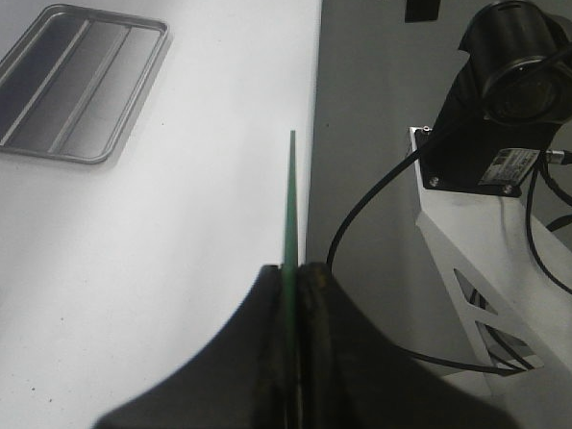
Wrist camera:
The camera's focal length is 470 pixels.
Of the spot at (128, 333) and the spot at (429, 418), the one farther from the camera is the spot at (128, 333).
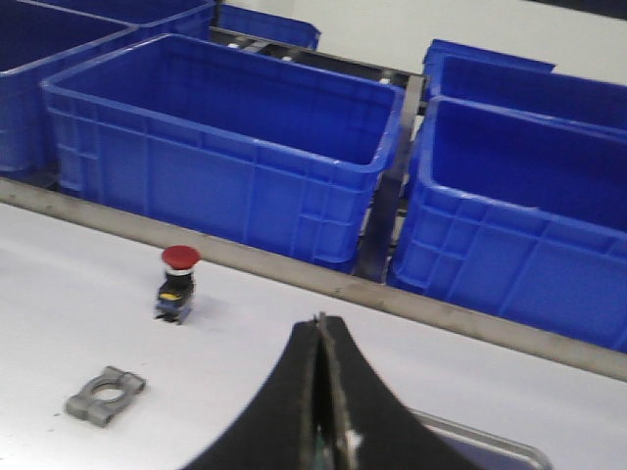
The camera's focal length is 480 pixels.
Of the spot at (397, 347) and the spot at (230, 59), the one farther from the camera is the spot at (230, 59).
